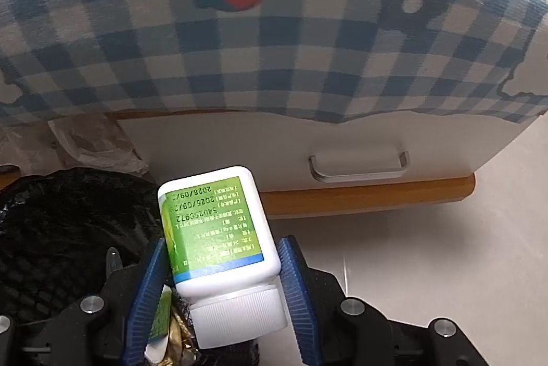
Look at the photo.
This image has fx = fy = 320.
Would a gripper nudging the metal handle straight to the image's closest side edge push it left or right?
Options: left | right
right
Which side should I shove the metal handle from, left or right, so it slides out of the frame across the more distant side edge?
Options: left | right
right
